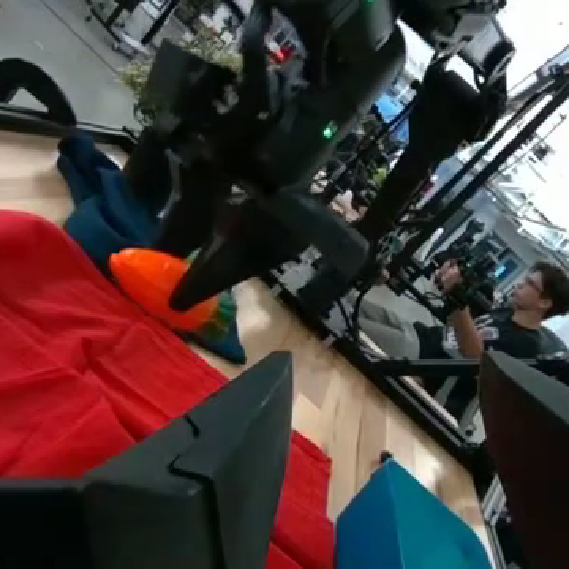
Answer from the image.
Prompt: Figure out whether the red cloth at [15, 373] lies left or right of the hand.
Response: left

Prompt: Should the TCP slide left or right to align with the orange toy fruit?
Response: left

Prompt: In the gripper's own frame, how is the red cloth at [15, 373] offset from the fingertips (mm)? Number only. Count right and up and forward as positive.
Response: (-202, -89, 159)

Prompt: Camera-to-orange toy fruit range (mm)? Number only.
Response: 293

